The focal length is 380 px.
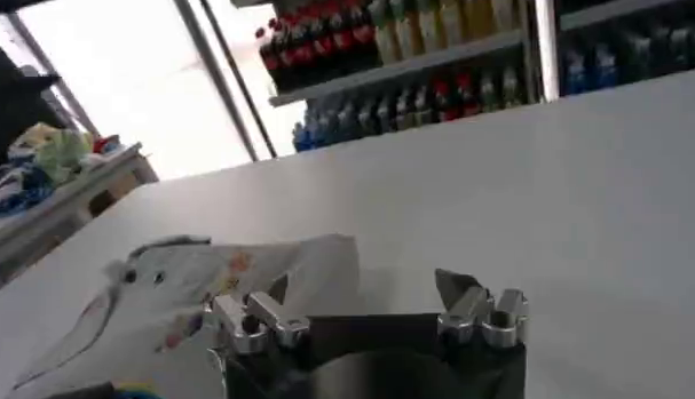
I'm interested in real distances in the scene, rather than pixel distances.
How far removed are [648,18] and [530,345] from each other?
53.97 inches

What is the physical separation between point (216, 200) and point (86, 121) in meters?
2.722

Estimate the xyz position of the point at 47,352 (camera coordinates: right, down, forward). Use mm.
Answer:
(-304, 155, 384)

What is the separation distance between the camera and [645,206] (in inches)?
11.35

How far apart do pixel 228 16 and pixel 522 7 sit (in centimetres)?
152.3

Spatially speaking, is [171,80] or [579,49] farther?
[171,80]

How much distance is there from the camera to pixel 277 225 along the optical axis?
459mm

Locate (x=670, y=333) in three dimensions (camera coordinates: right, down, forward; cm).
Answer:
(18.0, 7.5, 20.6)

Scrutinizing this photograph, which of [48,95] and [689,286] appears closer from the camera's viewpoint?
[689,286]

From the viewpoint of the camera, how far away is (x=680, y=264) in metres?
0.238

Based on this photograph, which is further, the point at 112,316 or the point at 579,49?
the point at 579,49

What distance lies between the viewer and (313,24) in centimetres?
128.6

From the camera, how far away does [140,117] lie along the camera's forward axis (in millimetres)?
2567

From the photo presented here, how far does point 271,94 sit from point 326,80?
0.246 m

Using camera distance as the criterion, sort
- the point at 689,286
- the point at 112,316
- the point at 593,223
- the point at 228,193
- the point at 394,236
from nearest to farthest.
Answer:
1. the point at 689,286
2. the point at 593,223
3. the point at 394,236
4. the point at 112,316
5. the point at 228,193

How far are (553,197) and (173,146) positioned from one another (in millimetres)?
2709

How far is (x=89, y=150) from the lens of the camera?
1.239 metres

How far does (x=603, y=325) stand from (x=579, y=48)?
1.295 meters

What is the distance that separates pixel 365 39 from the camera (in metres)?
1.246

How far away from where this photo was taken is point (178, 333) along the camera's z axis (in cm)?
33.5

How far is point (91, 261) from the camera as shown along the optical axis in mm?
563

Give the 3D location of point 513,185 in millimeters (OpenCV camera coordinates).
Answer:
(162, -13, 367)

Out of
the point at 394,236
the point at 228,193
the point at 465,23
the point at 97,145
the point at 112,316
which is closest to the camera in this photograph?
the point at 394,236
